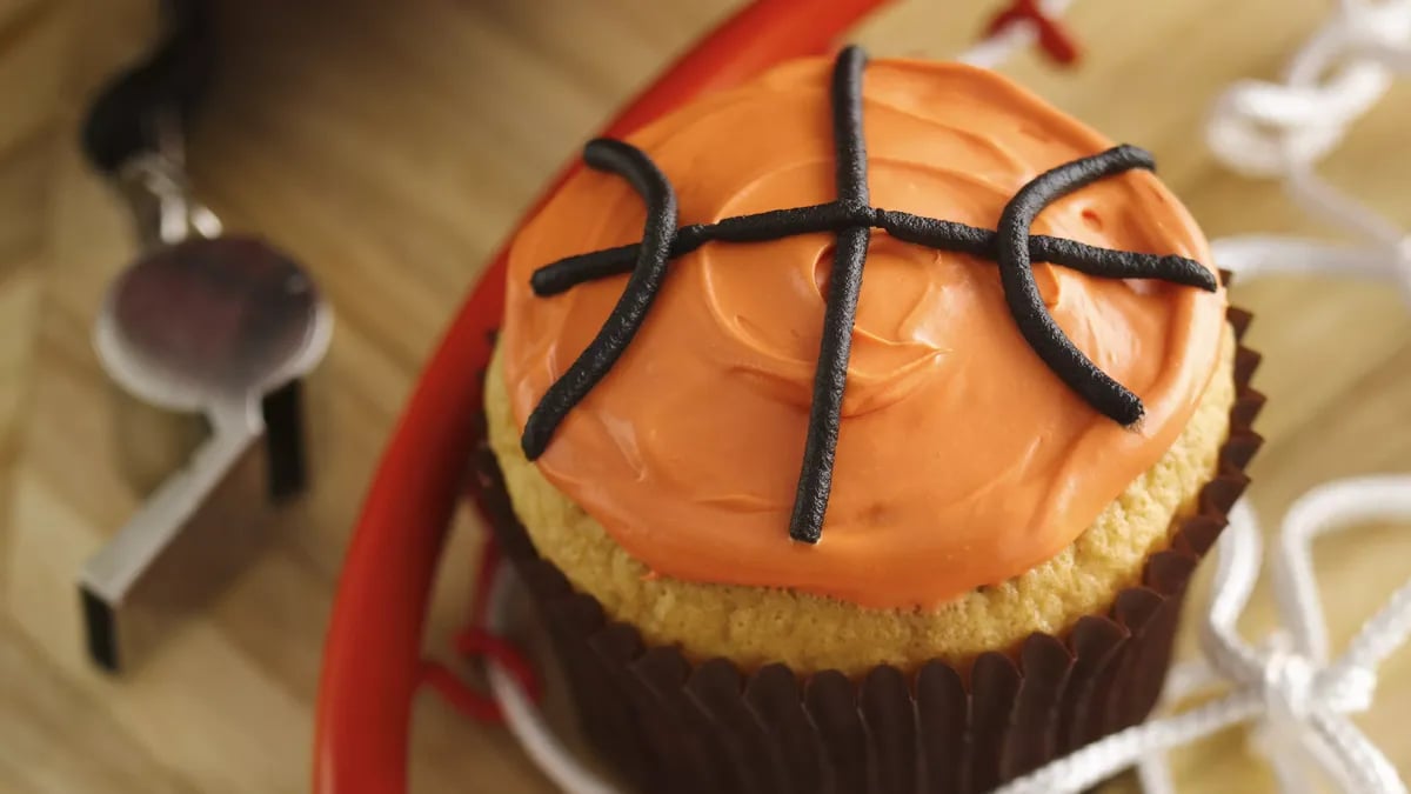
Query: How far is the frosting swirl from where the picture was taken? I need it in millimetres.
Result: 204
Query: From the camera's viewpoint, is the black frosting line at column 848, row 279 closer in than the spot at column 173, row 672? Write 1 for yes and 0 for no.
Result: 1
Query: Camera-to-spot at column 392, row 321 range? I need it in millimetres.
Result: 286
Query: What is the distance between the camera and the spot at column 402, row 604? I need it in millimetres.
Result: 239
